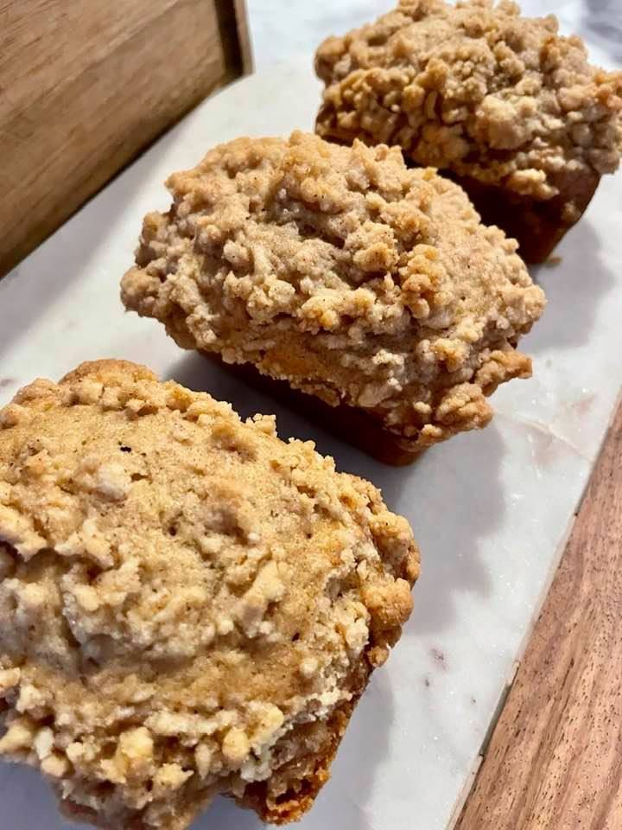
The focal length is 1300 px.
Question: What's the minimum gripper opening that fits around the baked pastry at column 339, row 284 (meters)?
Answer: 0.062 meters.

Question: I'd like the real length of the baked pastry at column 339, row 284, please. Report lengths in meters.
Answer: 0.098 meters.

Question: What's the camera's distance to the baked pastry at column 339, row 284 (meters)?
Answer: 0.308 meters.

